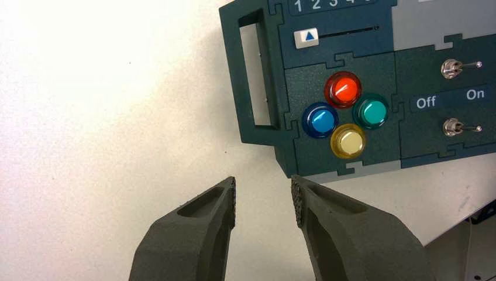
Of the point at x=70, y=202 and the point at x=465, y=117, the point at x=465, y=117 is higher.
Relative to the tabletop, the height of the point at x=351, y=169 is 3 inches.
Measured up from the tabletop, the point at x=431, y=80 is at 3 inches.
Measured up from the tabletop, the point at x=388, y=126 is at 3 inches.
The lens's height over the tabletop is 12 inches.
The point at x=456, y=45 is 3 inches above the tabletop.
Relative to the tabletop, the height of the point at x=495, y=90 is 3 inches.
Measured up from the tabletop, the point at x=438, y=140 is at 3 inches.
